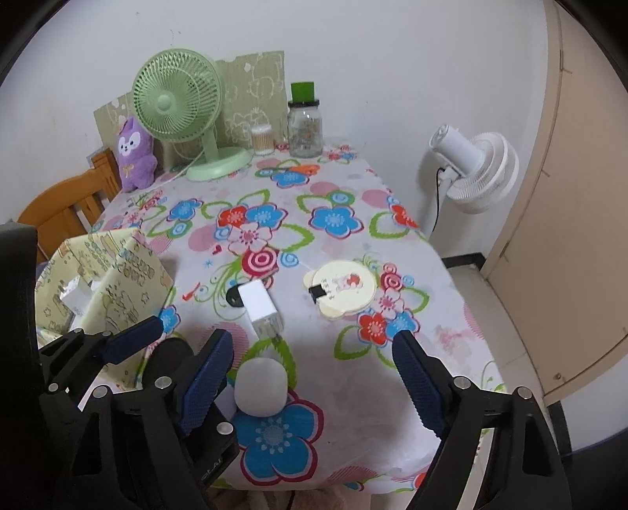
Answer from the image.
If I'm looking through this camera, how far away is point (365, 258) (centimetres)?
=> 30.3
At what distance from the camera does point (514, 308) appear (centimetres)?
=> 94.5
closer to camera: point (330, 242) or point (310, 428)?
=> point (310, 428)
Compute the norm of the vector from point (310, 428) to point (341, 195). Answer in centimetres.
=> 35.7
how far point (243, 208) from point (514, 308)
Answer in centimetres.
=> 136.0
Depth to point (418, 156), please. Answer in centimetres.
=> 70.4
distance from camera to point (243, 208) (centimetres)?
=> 39.7
